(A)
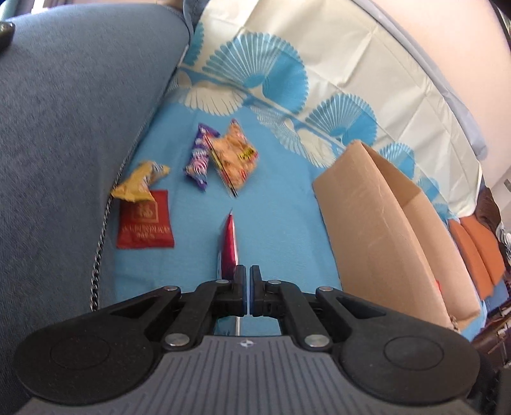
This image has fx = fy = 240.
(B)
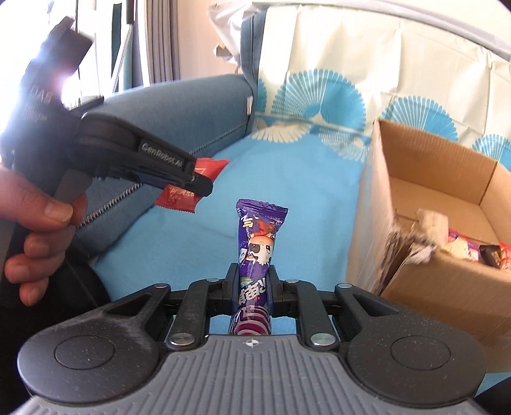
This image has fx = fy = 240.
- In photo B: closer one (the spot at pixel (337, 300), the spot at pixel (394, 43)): the spot at pixel (337, 300)
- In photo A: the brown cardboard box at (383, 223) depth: 0.277 meters
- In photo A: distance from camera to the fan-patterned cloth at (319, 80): 0.518 meters
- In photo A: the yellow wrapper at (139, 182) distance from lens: 0.192 meters
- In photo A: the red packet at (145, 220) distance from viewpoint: 0.219 meters
